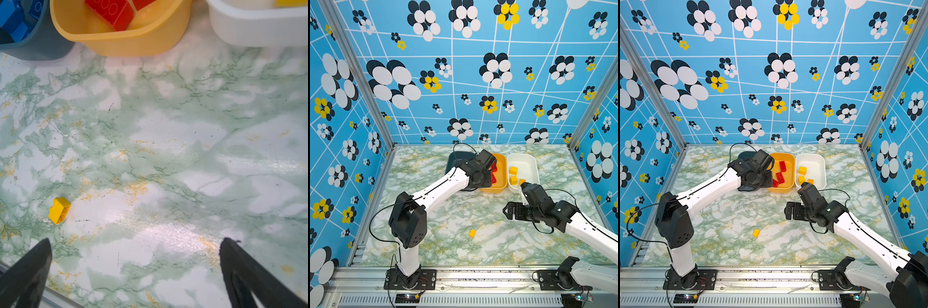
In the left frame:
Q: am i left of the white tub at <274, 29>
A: Yes.
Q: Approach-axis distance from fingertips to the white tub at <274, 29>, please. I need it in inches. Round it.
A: 4
